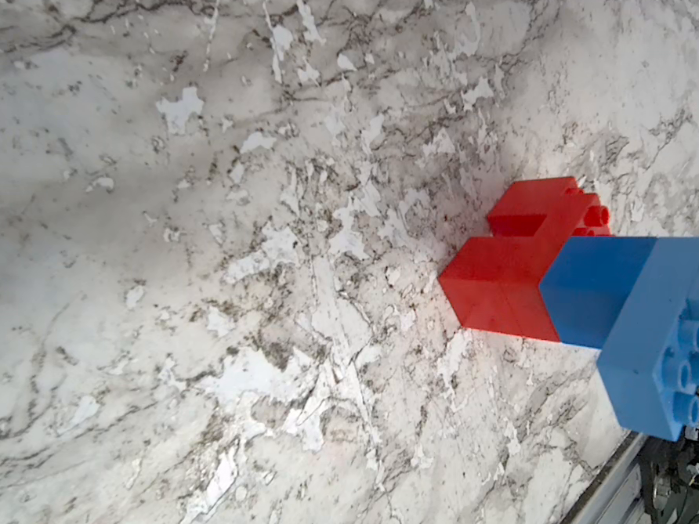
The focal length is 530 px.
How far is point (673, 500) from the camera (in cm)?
45.2
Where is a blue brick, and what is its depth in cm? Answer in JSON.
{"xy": [596, 268], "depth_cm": 21.0}
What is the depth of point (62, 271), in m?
0.15
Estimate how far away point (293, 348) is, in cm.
20.7
